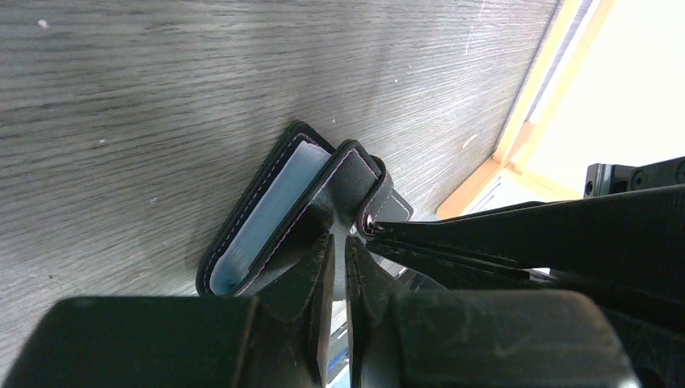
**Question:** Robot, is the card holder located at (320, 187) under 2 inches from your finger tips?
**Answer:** Yes

